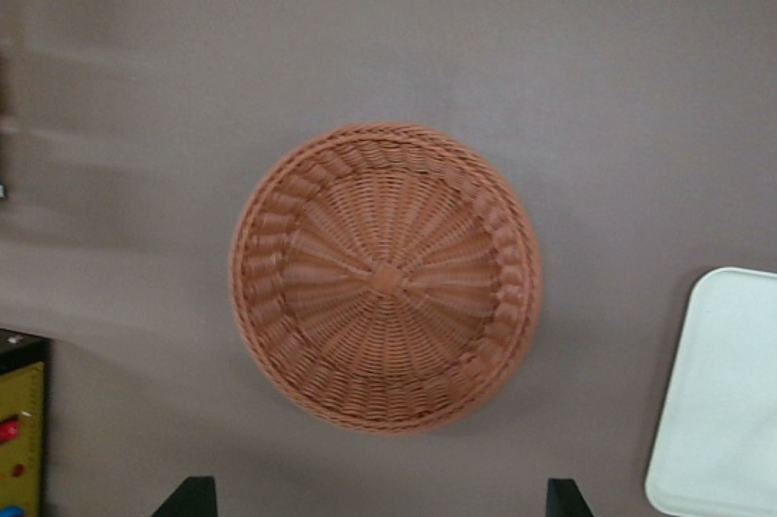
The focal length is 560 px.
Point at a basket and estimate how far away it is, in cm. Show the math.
Pixel: (387, 278)
Edges: (385, 124), (385, 434)
Apparent size = 434 - 124 = 310 px
Physical size ≈ 29.0 cm
Distance from the camera = focal length × physical size / apparent size = 560 × 29.0 / 310 = 52.4 cm
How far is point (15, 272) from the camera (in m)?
0.607
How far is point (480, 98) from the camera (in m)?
0.534
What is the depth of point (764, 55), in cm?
50.7
